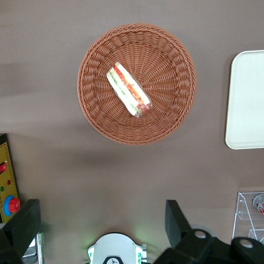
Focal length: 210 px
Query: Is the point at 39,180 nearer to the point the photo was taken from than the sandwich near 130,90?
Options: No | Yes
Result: No
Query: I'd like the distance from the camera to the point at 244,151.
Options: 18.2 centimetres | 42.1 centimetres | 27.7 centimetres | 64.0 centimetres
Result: 64.0 centimetres
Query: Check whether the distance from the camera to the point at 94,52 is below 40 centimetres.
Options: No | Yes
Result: No
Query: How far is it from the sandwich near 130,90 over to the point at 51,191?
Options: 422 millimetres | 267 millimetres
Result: 422 millimetres
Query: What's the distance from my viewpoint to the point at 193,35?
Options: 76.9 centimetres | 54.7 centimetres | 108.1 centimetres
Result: 54.7 centimetres
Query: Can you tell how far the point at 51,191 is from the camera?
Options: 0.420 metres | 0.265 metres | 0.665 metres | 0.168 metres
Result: 0.665 metres
